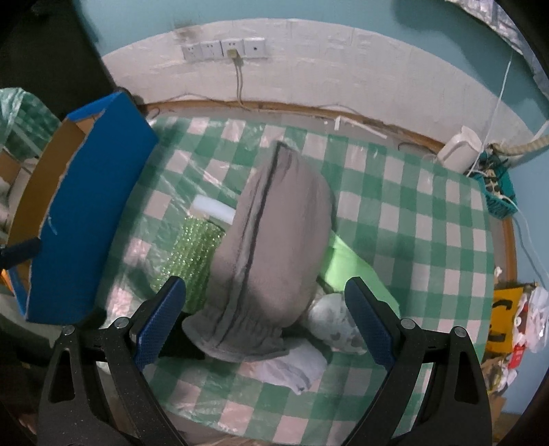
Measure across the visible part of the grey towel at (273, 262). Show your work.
True span ≈ 8.8 cm
Edge pixels: (223, 239), (315, 281)
Apparent span = √((315 - 223)² + (281 - 239)²) = 101 px
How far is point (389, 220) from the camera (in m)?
0.244
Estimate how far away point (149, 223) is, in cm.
24.8
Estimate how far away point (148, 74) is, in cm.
70.0
